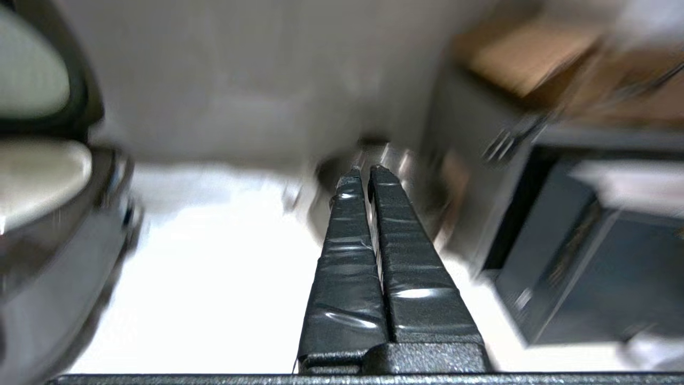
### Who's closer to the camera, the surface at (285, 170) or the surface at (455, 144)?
surface at (455, 144)

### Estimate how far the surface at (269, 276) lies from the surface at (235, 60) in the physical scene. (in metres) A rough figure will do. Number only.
0.42

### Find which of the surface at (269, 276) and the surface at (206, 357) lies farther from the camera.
surface at (269, 276)

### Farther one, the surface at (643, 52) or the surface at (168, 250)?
surface at (168, 250)

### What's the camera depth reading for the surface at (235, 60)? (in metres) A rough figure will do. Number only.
0.66

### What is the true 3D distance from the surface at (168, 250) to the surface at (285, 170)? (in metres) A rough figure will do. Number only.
0.31

